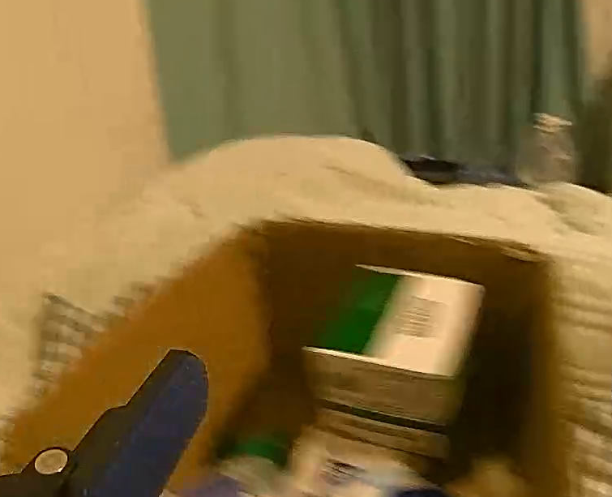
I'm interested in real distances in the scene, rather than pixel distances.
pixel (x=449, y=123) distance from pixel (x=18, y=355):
2.13 metres
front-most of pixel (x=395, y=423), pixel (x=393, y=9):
pixel (x=395, y=423)
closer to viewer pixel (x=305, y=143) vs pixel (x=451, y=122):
pixel (x=305, y=143)
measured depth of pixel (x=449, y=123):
2.21 metres
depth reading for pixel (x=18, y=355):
0.44 metres
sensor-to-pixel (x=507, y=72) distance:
1.99 metres
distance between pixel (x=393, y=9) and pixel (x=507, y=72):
0.59 metres
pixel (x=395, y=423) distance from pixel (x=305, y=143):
0.60 metres
